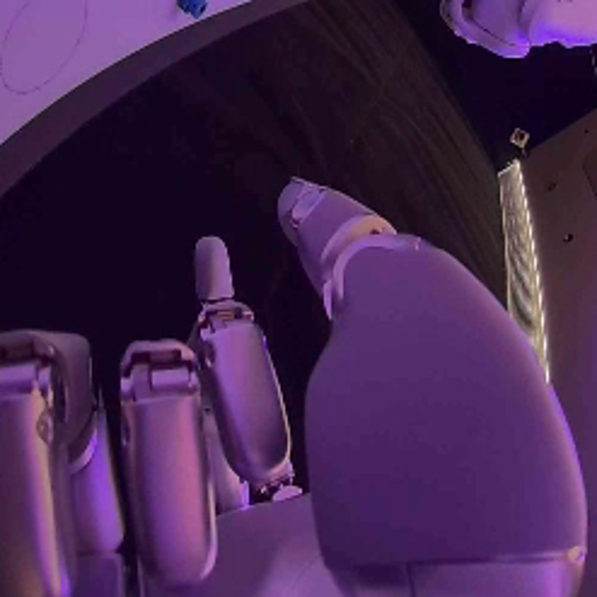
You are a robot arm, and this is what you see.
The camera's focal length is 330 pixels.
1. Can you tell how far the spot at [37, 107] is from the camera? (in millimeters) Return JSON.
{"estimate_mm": 173}
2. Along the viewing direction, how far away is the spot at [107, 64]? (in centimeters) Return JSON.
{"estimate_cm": 21.4}
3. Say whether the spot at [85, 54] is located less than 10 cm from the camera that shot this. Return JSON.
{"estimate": false}
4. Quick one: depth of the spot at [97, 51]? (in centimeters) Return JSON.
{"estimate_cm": 19.3}
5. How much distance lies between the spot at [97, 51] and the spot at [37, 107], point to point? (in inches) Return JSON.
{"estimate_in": 2.2}
